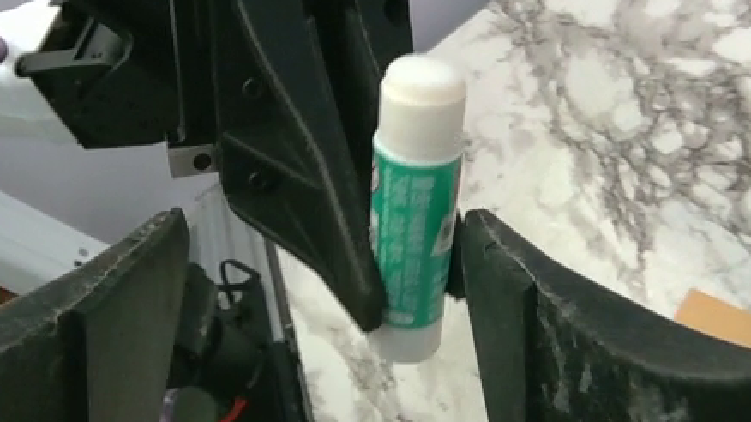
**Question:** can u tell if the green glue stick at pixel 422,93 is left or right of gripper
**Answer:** right

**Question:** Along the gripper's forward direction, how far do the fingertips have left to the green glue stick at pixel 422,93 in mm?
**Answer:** ~8 mm

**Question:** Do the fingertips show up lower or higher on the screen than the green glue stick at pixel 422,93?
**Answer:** lower

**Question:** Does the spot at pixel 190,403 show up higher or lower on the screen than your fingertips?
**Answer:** lower

